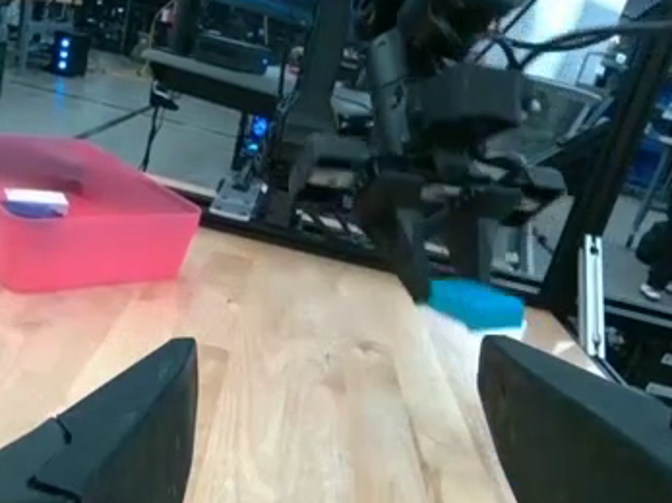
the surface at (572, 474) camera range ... 8.2 centimeters
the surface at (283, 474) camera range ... 37.5 centimeters
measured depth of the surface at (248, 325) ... 54.0 centimeters
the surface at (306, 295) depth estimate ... 63.9 centimeters
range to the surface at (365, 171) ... 38.6 centimeters
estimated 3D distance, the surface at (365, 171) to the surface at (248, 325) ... 21.2 centimeters
